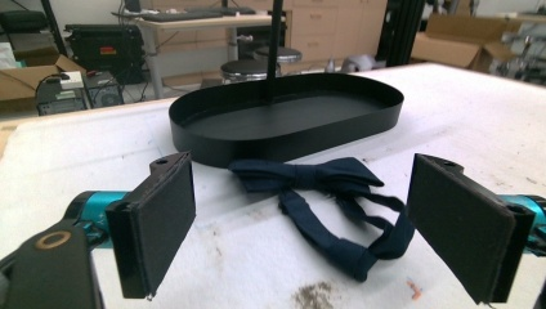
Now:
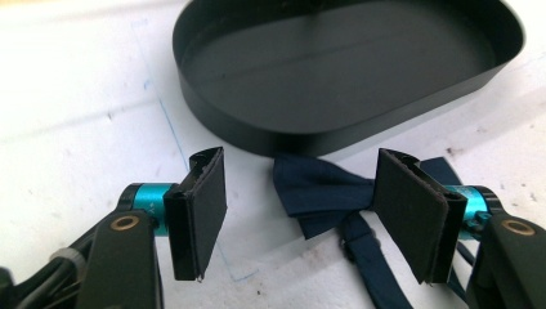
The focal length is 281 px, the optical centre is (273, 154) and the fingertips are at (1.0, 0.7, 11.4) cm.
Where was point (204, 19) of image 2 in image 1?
[191, 108]
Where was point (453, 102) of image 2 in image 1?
[367, 138]
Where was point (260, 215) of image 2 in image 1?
[221, 195]
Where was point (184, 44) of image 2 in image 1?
[179, 119]
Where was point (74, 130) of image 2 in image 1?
[97, 164]
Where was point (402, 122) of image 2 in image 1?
[328, 149]
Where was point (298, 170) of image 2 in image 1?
[246, 163]
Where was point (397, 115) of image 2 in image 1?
[323, 141]
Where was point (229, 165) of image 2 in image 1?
[201, 174]
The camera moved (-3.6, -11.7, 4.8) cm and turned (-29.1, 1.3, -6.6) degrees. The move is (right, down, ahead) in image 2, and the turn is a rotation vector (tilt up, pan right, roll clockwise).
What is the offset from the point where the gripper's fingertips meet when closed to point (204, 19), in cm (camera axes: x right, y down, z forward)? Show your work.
Same point in image 1: (191, 108)
Lens distortion: small
With the camera's turn undone = (191, 108) rotated by (29.1, -1.3, 6.6) degrees = (178, -83)
Shift in y = -83 − 19 = -102 px
Pixels from centre = -83 − 154 = -237 px
Depth = (focal length × move down − pixels from centre × move ahead) ÷ shift = (281 × (-11.7) − (-237) × 4.8) ÷ (-102) = (-3287.7 − (-1137.6)) ÷ (-102) = -2150.1 ÷ (-102) = 21.1 cm
Right of the camera = (x − centre x) × depth ÷ focal length = (204 − 273) × 21.1 ÷ 281 = -5.2 cm
Down from the camera = (y − centre y) × depth ÷ focal length = (19 − 154) × 21.1 ÷ 281 = -10.1 cm
Offset = (right, down, depth) − fingertips = (-5.2, -10.1, 21.1) − (1.0, 0.7, 11.4) = (-6.2, -10.8, 9.7) cm
Between the fingers? no
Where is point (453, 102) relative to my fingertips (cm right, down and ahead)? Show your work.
Same point in image 1: (367, 138)
Lens distortion: small
With the camera's turn undone = (367, 138) rotated by (29.1, -1.3, 6.6) degrees = (386, -9)
Shift in y = -9 − 102 = -111 px
Pixels from centre = -9 − 154 = -163 px
Depth = (focal length × move down − pixels from centre × move ahead) ÷ shift = (281 × (-11.7) − (-163) × 4.8) ÷ (-111) = (-3287.7 − (-782.4)) ÷ (-111) = -2505.3 ÷ (-111) = 22.6 cm
Right of the camera ≈ 14.7 cm
Down from the camera ≈ -4.3 cm
Offset = (right, down, depth) − fingertips = (14.7, -4.3, 22.6) − (1.0, 0.7, 11.4) = (13.7, -5.0, 11.2) cm
Between the fingers? no
